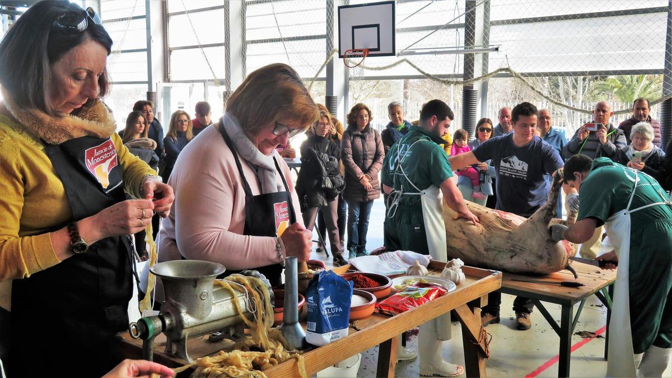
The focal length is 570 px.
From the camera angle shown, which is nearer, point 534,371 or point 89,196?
point 89,196

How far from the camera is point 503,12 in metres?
7.60

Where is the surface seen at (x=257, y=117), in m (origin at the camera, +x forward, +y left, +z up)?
(1.93, 0.27, 0.24)

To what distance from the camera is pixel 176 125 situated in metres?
6.25

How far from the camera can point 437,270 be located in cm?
263

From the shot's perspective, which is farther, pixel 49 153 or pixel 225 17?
pixel 225 17

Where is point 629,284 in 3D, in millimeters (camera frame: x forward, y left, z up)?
(2912, -1503, -487)

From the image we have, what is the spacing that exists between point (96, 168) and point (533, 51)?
6.94 m

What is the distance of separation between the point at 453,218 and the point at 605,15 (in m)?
4.76

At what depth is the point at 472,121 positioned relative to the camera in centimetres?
768

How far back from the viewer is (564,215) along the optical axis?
768 cm

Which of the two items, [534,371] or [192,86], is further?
[192,86]

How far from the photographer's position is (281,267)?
6.53 ft

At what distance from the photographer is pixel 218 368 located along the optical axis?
4.47 ft

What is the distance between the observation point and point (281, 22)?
10.2m

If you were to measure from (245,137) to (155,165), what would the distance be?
3693 mm

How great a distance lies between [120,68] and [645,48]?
11410 mm

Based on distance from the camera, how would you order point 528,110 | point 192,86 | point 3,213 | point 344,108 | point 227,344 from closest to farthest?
point 3,213 < point 227,344 < point 528,110 < point 344,108 < point 192,86

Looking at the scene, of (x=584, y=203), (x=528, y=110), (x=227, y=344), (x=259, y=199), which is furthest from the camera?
(x=528, y=110)

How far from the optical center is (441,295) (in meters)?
2.10

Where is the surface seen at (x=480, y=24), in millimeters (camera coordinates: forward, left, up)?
(7746, -1963, 2233)

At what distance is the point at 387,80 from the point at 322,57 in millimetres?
1322

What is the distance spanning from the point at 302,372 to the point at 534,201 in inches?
132
